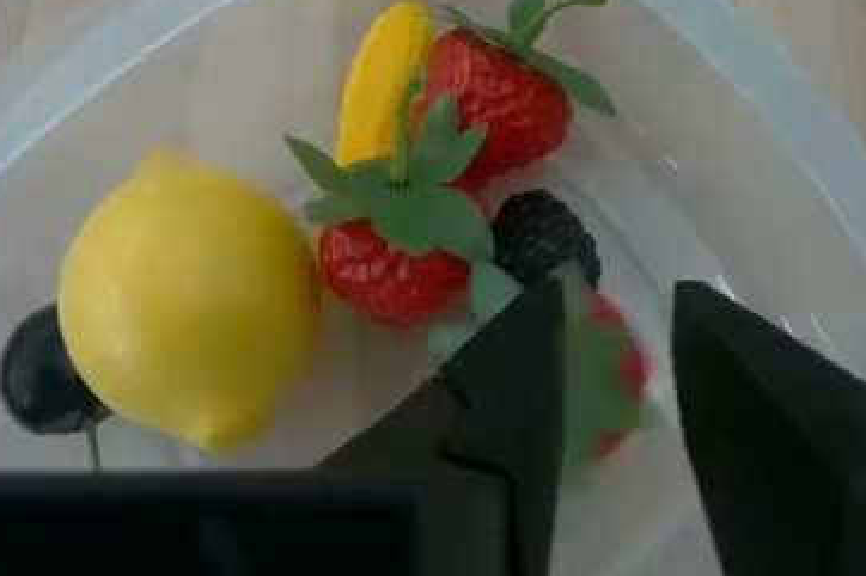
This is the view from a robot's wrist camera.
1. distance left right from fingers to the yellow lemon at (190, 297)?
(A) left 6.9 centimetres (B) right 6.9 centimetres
A
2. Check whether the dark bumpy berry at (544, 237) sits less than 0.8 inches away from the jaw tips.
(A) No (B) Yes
A
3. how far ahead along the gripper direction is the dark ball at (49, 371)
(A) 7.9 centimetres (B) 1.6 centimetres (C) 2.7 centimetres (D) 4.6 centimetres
C
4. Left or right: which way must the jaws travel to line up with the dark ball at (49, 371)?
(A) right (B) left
B
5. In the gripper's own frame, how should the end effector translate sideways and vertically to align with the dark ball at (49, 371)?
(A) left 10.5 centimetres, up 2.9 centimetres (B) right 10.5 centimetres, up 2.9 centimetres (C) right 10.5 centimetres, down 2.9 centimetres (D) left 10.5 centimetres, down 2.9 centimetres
D
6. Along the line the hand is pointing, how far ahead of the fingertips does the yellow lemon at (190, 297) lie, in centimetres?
1.5 centimetres
